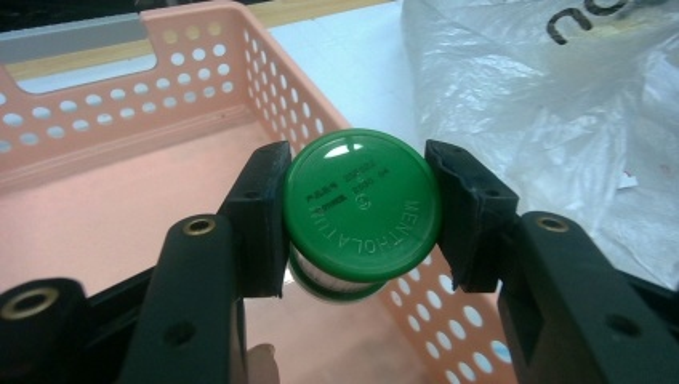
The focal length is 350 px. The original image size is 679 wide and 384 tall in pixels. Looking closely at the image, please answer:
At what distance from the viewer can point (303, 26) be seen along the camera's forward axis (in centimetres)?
38.6

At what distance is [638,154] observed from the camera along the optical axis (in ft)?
0.991

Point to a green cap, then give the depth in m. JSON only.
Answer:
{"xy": [361, 205], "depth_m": 0.093}

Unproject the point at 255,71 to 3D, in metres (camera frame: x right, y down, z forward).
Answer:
(-0.061, -0.088, 0.250)

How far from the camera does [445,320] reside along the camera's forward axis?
150 mm

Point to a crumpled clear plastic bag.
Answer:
(543, 103)

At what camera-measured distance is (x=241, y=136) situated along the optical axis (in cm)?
27.4

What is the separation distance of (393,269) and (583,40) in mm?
272

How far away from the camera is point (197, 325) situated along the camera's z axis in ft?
0.169

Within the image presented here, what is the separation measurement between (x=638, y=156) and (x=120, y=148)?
1.395 ft

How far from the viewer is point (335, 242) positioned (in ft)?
0.291

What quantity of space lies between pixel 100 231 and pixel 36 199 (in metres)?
0.053

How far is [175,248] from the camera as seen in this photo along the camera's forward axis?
6.9cm

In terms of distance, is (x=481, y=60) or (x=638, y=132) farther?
(x=638, y=132)

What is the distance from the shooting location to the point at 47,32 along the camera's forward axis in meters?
0.200

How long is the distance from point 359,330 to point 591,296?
0.502ft

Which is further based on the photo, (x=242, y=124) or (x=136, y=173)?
(x=242, y=124)

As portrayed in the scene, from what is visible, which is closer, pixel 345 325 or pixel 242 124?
pixel 345 325

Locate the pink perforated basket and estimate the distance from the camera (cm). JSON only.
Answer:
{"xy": [79, 127], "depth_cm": 23.9}

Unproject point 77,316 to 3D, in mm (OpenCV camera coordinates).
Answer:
(-44, 21, 58)
